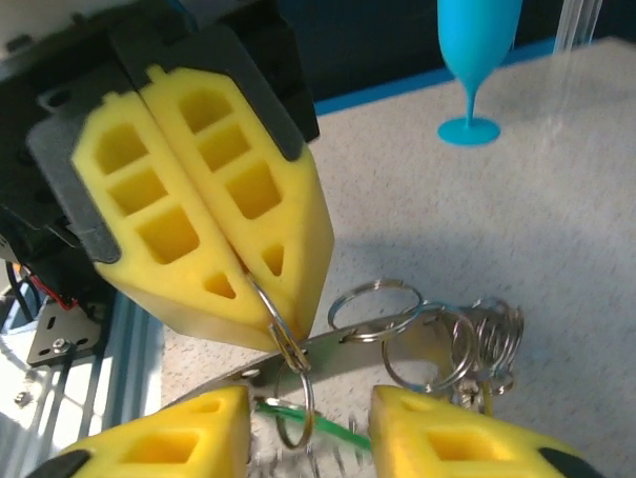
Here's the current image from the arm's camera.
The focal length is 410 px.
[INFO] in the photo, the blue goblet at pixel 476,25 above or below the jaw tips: Above.
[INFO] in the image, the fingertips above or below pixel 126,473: Above.
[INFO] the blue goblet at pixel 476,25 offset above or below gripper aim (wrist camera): Up 9.6 cm.
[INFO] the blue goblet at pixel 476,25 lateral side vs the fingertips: Right.
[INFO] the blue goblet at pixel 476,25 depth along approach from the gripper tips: 39.4 cm.
